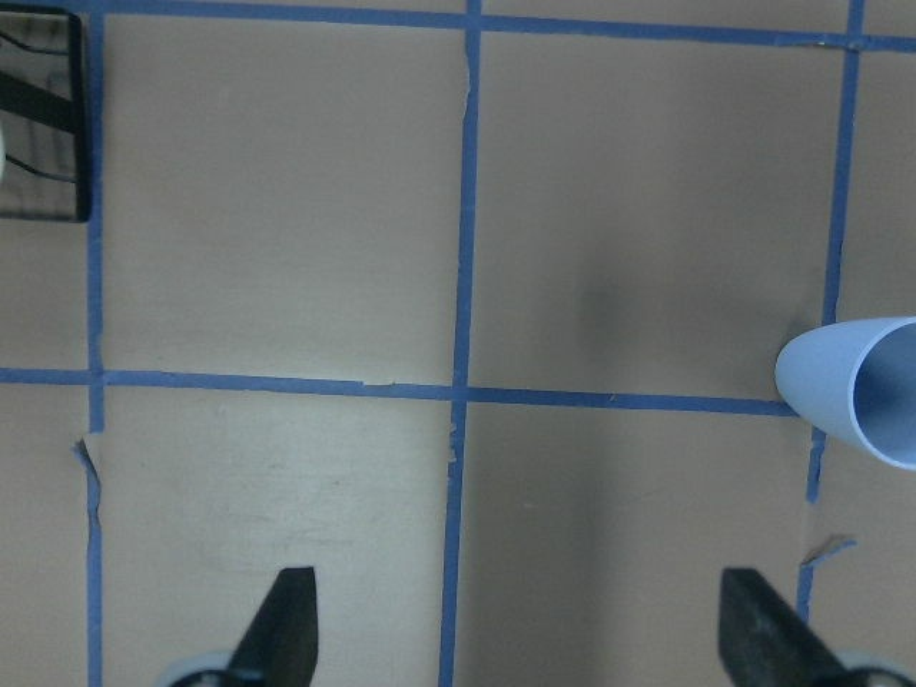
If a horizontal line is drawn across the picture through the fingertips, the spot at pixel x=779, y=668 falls below it.
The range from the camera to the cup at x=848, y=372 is 33 cm.
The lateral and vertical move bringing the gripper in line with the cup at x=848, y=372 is 18 cm to the right and 2 cm up.
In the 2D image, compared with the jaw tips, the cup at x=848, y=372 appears higher.
